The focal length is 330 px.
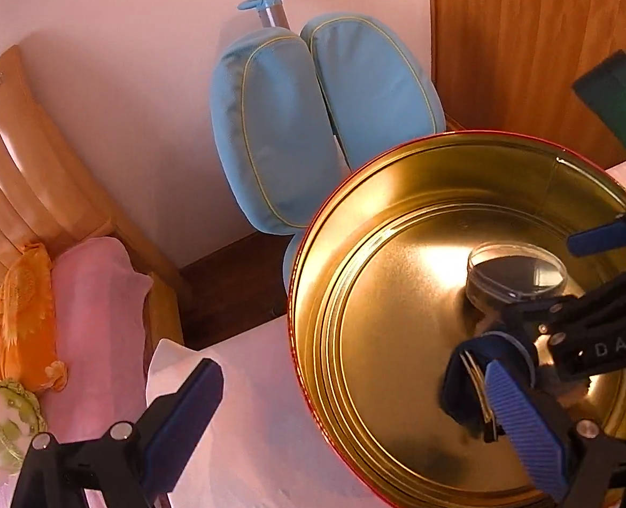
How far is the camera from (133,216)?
3.097 feet

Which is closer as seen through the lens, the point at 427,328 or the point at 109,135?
the point at 427,328

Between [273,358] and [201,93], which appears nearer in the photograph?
[273,358]

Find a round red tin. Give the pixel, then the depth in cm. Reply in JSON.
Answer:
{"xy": [335, 252], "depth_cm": 24.1}

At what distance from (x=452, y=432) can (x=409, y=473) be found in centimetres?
4.0

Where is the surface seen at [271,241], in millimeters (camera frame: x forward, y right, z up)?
(1241, -159, 49)

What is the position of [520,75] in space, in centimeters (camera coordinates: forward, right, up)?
(56.5, 46.4, 42.8)

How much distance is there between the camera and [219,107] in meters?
0.469

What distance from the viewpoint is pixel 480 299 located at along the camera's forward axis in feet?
0.627

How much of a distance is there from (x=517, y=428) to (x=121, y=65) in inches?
36.10

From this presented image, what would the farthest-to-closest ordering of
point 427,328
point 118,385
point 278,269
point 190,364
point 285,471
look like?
1. point 278,269
2. point 118,385
3. point 190,364
4. point 427,328
5. point 285,471

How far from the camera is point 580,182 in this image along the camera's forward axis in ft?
0.644

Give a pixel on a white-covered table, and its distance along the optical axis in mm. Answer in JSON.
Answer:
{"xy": [260, 482], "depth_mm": 189}

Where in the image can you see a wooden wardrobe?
(570, 28)

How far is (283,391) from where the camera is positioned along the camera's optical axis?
226 millimetres

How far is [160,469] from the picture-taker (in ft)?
0.215

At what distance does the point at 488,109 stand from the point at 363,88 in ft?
1.473

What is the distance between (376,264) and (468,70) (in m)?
0.803

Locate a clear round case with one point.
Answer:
(515,278)

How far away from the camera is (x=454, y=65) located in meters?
0.788

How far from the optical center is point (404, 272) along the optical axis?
10.11 inches

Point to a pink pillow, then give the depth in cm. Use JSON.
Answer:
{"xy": [94, 295], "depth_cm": 63.9}
